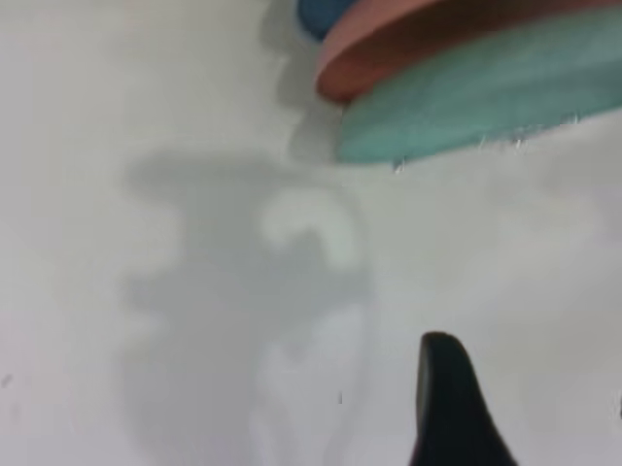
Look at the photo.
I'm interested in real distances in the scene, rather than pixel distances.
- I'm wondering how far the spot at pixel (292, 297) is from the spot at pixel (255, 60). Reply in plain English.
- approx 0.146 m
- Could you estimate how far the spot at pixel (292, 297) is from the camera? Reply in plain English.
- About 0.363 m.
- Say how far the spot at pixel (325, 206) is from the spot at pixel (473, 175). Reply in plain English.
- About 0.096 m, straight-line.
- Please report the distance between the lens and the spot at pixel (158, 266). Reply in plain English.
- Somewhere near 0.355 m.
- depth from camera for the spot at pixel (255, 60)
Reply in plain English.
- Roughly 0.363 m.
